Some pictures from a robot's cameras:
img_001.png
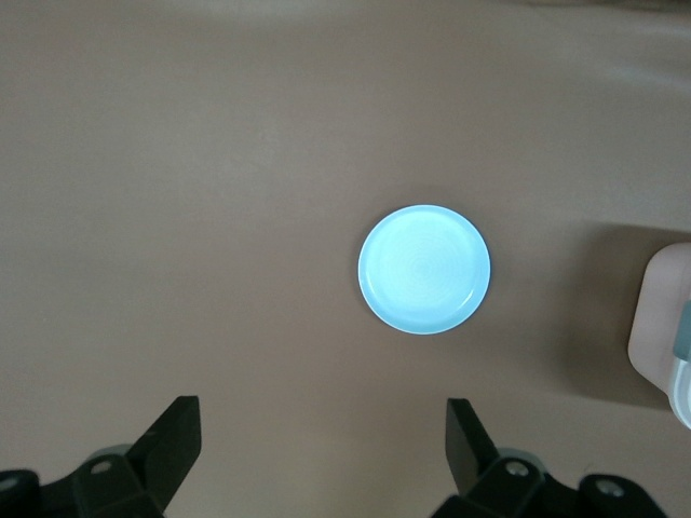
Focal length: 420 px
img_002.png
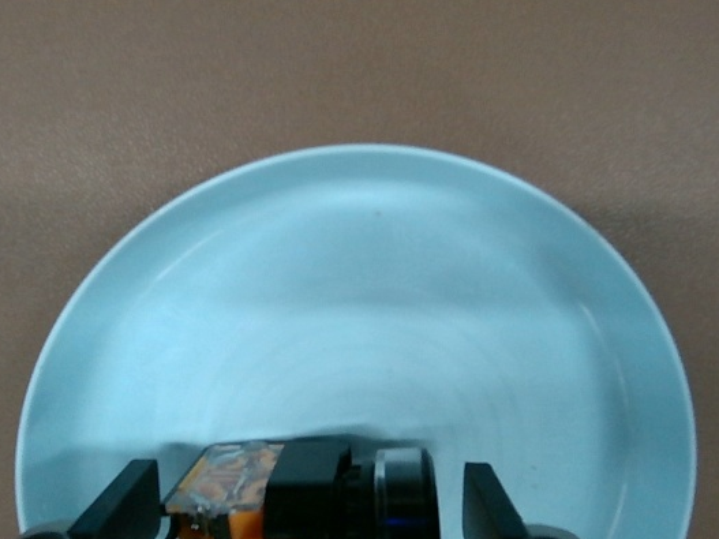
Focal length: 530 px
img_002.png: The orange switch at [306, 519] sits 124 mm from the camera.
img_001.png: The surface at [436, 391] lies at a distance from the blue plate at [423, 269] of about 191 mm.
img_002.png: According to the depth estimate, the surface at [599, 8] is 157 mm from the camera.
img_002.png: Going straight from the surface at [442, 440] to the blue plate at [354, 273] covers 57 mm.
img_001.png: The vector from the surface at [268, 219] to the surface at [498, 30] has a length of 418 mm.
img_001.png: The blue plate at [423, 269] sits 609 mm from the camera.
